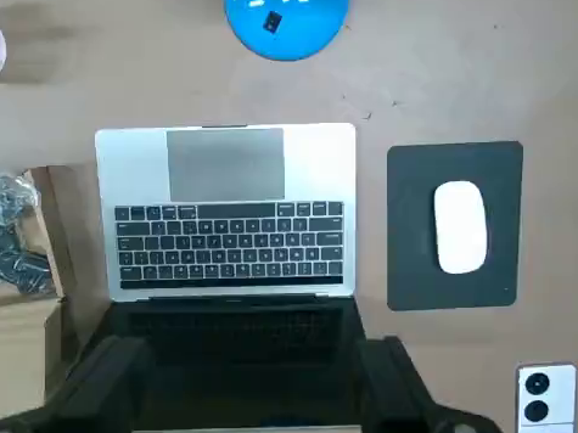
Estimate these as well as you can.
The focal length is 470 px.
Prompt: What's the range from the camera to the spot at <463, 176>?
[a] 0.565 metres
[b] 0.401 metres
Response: [a] 0.565 metres

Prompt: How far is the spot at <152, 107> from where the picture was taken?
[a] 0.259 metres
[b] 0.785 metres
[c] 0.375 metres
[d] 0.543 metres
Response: [d] 0.543 metres

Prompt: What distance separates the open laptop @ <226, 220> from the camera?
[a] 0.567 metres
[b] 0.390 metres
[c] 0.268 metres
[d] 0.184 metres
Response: [a] 0.567 metres

